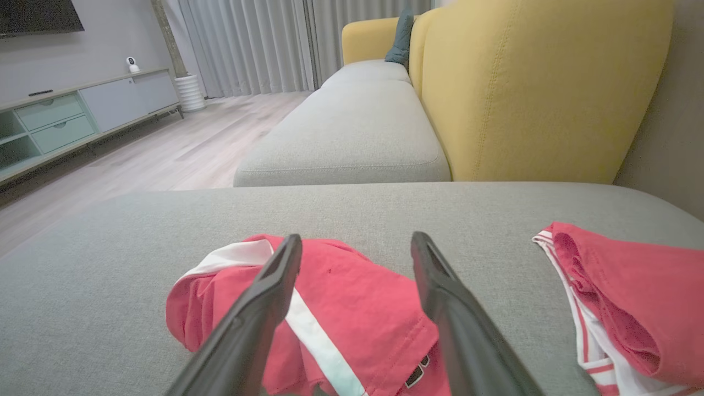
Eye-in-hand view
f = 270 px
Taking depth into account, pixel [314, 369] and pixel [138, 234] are 15.0 in apart.
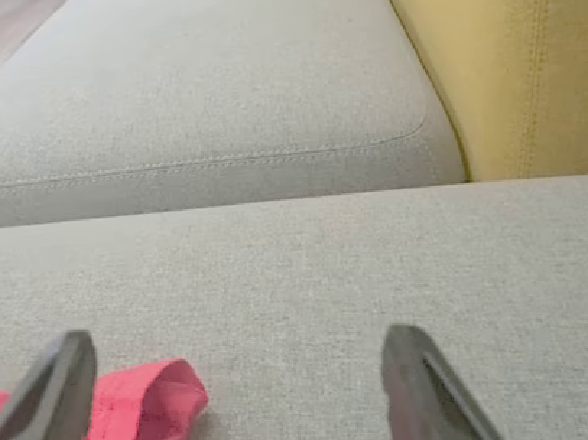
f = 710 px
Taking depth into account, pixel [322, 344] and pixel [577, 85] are 13.4 in apart.
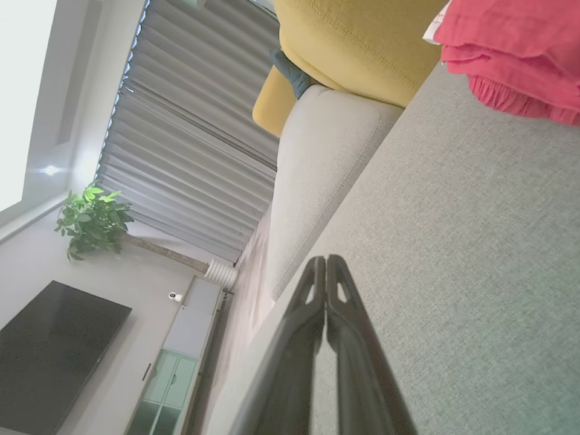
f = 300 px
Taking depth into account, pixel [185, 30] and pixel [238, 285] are 110.9 in apart.
